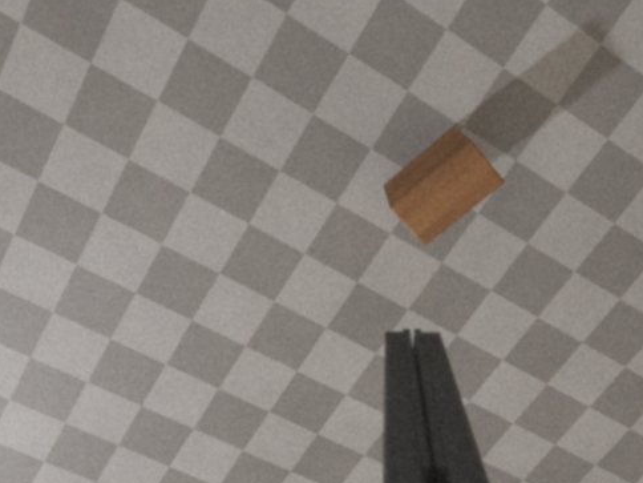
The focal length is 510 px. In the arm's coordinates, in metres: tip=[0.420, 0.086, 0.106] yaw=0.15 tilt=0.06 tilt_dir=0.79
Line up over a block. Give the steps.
Block: at (441, 185)
Going straight down, the gripper lands at: (368, 168)
Gap right in the image: about 0.029 m
Gap up in the image: about 0.003 m
Image right, in the arm's axes = (cos(yaw), sin(yaw)) = (cos(0.15), sin(0.15)) = (0.989, 0.149)
Image up, in the arm's axes = (-sin(yaw), cos(yaw)) = (-0.149, 0.989)
Move = gap right * image right + gap up * image up = 0.029 * (0.989, 0.149) + 0.003 * (-0.149, 0.989) = (0.028, 0.007) m
Goal = tip + move = (0.420, 0.086) + (0.028, 0.007) = (0.448, 0.093) m
Length of the move = sqrt(0.028^2 + 0.007^2) = 0.029 m
Lined up before moving (within 0.02 m)? 0.029 >= 0.02, so no
